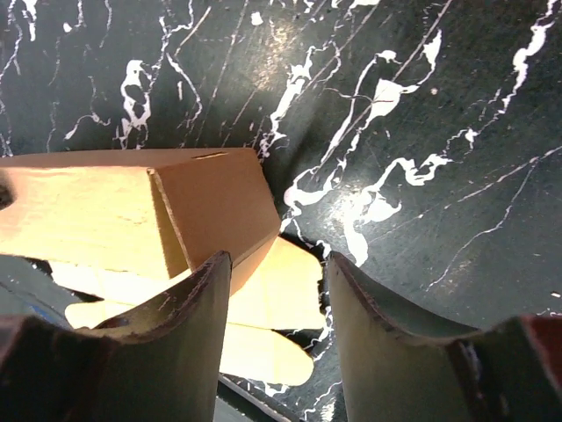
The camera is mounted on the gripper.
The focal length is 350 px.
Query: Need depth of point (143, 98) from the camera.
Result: 22.5 centimetres
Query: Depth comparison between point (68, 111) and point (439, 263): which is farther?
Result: Point (68, 111)
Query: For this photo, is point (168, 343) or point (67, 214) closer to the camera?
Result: Point (168, 343)
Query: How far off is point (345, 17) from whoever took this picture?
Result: 16.7 centimetres
